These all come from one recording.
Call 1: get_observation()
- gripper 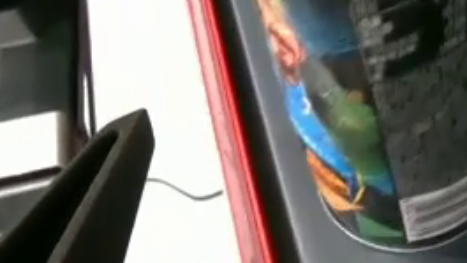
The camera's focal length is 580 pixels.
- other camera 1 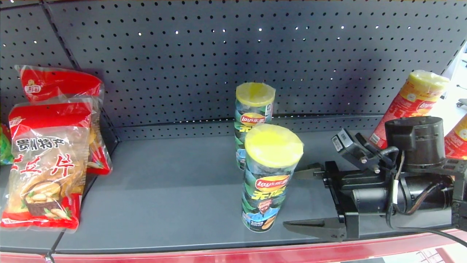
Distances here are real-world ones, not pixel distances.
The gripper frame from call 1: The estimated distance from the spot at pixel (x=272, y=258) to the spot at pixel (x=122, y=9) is 1649 mm.
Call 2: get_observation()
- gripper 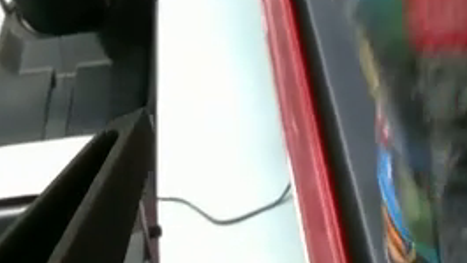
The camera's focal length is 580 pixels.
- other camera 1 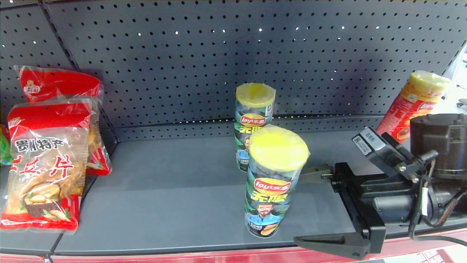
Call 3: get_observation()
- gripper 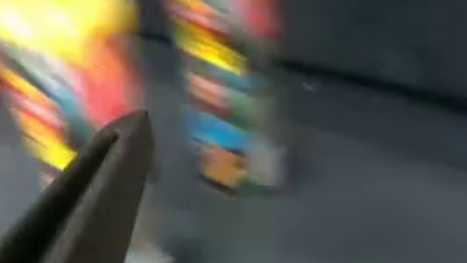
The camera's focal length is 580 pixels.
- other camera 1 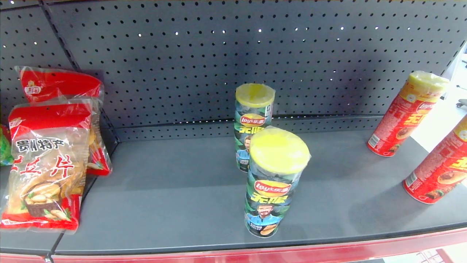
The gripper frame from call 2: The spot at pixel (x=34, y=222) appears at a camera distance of 98 mm.
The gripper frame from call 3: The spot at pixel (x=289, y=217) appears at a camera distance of 459 mm.
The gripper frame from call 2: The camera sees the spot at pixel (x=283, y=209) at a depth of 1330 mm.
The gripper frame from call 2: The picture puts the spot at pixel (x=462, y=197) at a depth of 137 mm.
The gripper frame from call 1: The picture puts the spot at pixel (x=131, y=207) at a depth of 117 mm.
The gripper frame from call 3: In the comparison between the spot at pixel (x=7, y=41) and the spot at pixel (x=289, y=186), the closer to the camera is the spot at pixel (x=7, y=41).
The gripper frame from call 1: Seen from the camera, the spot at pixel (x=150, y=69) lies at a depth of 1621 mm.
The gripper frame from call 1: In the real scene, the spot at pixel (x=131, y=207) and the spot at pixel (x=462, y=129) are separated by 77 mm, point to point.
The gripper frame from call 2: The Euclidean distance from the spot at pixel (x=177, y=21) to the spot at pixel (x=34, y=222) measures 1772 mm.
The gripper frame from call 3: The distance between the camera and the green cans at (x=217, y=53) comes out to 441 mm.
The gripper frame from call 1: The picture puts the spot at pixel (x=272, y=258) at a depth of 222 mm.
